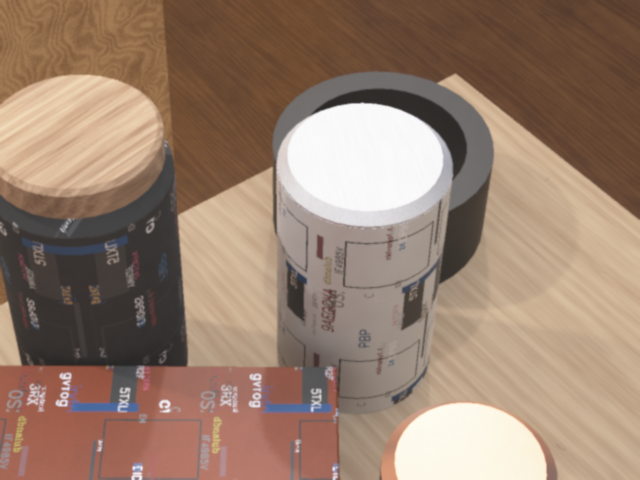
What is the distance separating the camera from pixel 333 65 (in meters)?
2.03

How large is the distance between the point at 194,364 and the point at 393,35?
4.969 ft

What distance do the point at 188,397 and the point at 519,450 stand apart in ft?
0.52

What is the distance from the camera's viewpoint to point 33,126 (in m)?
0.51

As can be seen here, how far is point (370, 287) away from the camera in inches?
21.00

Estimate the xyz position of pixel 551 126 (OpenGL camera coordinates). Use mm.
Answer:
(319, 156, -1949)

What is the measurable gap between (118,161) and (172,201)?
3.6 cm

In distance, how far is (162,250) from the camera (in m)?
0.53

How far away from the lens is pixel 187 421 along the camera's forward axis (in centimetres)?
53.1

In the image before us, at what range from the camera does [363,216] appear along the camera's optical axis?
0.51 meters

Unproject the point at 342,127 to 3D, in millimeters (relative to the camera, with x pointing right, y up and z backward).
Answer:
(9, 43, -539)

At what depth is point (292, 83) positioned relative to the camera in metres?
2.00

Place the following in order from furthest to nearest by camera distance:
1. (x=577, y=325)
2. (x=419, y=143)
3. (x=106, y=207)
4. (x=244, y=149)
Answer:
(x=244, y=149) → (x=577, y=325) → (x=419, y=143) → (x=106, y=207)

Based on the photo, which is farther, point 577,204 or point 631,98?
point 631,98

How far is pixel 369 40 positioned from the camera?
206.8cm

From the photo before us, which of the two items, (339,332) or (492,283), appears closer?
(339,332)

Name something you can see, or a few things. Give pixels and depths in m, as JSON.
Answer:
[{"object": "can", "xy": [361, 249], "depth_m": 0.518}]

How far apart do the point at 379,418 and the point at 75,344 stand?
135 millimetres
